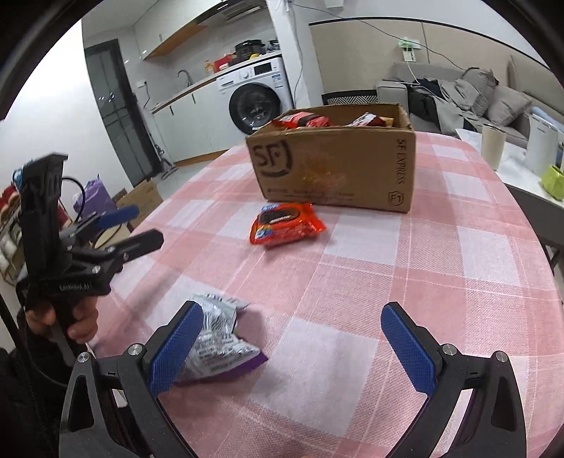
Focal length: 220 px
d(the red cookie pack seen at (284, 224), the brown SF cardboard box seen at (335, 169)): 10 cm
the red cookie pack seen at (284, 224) max extent: 8 cm
